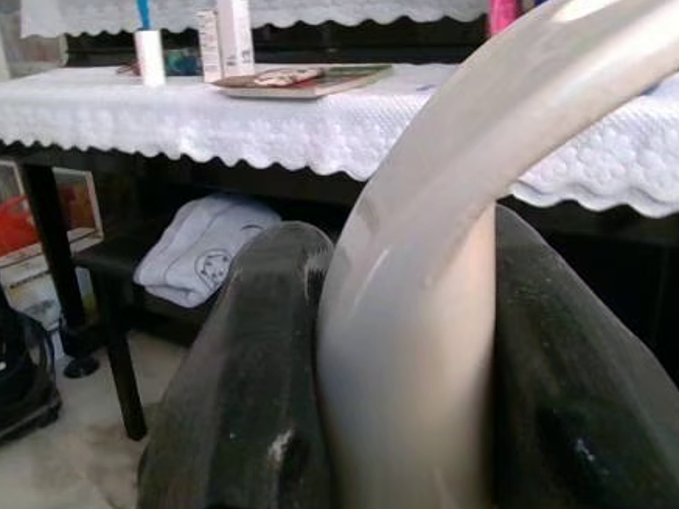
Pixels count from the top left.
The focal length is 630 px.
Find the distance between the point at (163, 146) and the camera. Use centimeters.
Around 100.4 cm.

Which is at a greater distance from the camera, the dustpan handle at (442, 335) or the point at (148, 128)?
The point at (148, 128).

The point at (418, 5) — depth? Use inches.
Around 42.1 in.

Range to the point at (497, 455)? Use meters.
Around 0.070 m.

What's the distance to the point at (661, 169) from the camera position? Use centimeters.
Around 69.2 cm.

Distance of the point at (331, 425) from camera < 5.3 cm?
No.

